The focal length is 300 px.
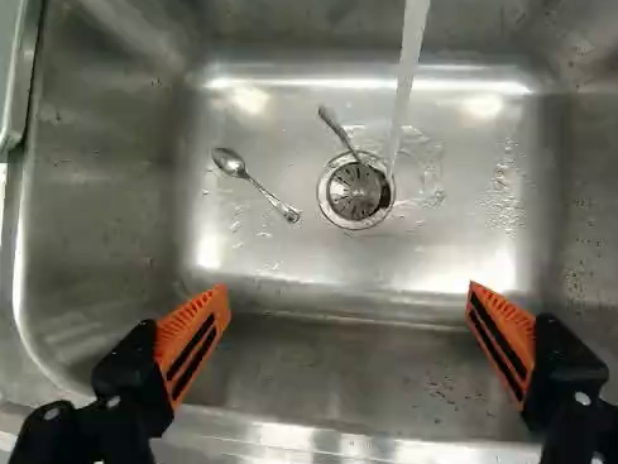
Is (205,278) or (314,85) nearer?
(314,85)

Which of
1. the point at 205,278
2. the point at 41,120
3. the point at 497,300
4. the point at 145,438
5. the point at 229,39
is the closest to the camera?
the point at 145,438

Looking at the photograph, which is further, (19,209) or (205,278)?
(205,278)

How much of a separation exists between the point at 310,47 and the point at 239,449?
1.421ft

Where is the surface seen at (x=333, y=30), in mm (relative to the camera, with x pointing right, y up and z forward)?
(29, 242, 352)

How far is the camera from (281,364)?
0.307 metres

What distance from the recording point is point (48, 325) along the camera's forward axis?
295 millimetres

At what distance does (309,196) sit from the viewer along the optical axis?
44.6 cm

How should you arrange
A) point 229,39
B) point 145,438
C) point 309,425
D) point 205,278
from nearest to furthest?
1. point 145,438
2. point 309,425
3. point 229,39
4. point 205,278

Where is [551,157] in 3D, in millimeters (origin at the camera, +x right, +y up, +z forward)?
(304, 94, 340)

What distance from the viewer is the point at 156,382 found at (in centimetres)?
12.4

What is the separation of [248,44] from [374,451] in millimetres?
461

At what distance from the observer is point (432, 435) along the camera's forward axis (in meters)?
0.215

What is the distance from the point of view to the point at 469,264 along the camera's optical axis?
0.391m

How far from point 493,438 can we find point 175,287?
0.401 meters

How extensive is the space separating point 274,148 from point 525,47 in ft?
1.119

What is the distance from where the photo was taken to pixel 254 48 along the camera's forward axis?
40.1cm

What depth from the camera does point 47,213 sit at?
296mm

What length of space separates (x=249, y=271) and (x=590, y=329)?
41.2 cm

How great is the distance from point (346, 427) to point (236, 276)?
0.279m

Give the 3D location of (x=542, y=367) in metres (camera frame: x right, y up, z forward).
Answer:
(0.087, -0.051, 0.104)

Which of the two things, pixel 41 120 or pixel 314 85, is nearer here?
pixel 41 120

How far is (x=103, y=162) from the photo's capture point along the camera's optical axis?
33.5cm
